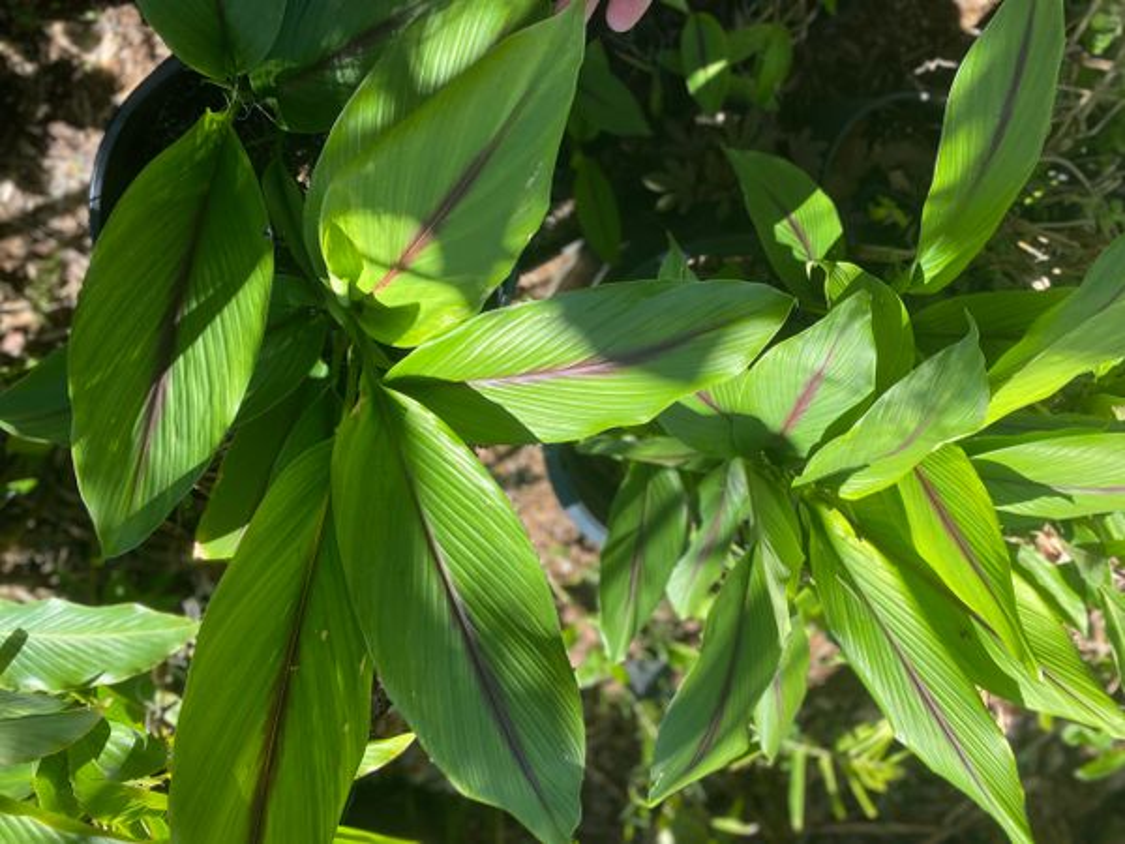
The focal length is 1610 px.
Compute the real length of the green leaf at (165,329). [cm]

~28.0 cm.

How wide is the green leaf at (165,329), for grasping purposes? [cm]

~11.2 cm.

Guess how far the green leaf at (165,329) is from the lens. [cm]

~100.2 cm.

